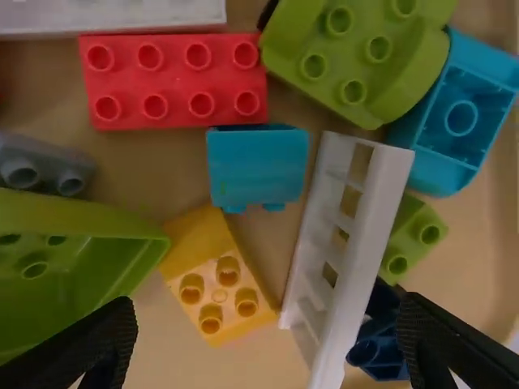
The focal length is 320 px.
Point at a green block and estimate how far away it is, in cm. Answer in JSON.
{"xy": [366, 58], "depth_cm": 10.7}
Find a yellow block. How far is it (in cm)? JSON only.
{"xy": [219, 289], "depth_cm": 12.9}
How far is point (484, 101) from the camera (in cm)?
12.0
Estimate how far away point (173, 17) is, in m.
0.11
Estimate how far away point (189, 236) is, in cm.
12.8
